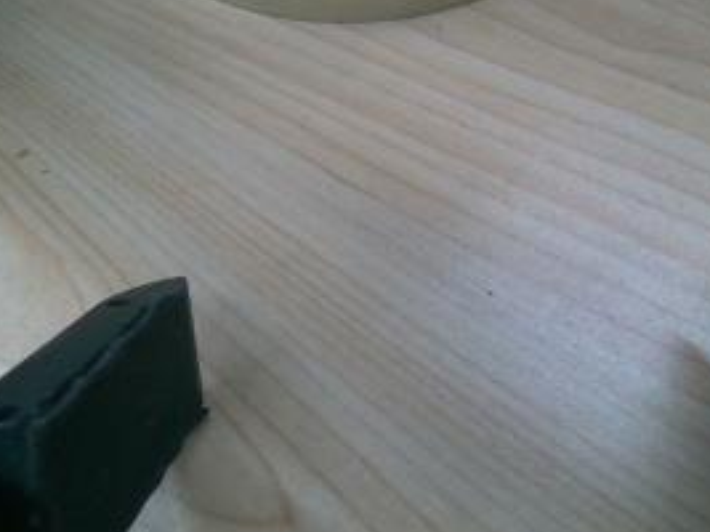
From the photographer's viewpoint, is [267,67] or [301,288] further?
[267,67]

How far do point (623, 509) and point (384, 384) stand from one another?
1.68 inches

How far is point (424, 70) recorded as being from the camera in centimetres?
13.1

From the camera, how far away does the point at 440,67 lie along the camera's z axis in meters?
0.130

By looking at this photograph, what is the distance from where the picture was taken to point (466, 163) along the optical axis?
0.118 meters

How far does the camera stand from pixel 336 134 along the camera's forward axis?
124 millimetres

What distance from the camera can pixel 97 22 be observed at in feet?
0.479

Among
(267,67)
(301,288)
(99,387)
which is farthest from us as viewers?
(267,67)

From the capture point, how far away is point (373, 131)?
12.4cm

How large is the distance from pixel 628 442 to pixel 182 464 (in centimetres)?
7.2

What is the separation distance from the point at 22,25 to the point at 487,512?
15.2 cm

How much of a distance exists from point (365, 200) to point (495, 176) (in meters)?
0.027

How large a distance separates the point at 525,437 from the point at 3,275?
0.327ft

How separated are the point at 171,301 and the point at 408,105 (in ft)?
0.232

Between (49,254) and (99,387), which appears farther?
(49,254)

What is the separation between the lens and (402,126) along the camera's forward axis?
4.87 inches

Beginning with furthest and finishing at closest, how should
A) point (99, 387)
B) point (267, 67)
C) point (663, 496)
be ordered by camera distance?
point (267, 67) > point (663, 496) > point (99, 387)

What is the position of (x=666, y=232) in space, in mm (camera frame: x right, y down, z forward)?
(61, -6, 106)

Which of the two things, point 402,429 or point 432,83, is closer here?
point 402,429

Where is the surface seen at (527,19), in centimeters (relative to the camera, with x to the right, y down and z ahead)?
(4.2, -6.0, 13.5)

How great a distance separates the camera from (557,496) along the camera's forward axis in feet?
0.290

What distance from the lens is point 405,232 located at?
0.112 meters

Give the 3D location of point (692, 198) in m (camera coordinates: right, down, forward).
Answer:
(0.068, -0.014, 0.109)
